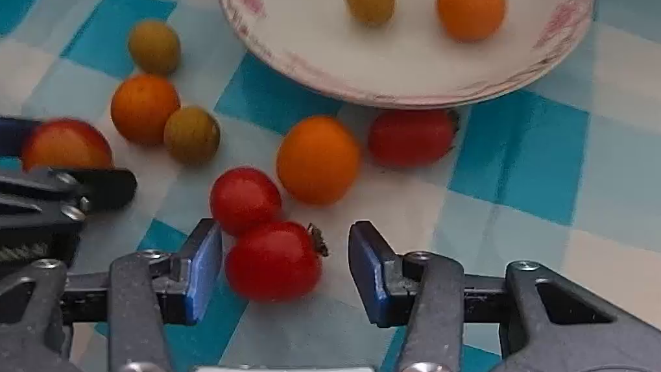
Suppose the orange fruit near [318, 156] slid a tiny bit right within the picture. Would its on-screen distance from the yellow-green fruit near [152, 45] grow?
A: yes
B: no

A

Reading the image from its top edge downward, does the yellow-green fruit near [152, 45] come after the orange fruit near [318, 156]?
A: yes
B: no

B

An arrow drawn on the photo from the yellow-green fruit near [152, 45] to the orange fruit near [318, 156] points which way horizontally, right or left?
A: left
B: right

B

